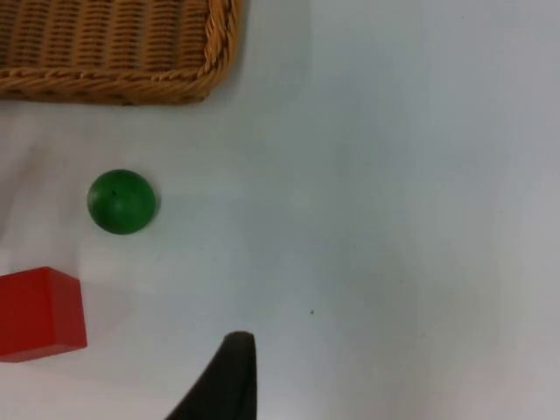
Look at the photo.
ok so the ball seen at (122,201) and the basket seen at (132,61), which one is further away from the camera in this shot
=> The basket.
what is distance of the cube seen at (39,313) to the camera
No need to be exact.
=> 318 millimeters.
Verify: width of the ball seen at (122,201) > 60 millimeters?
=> No.
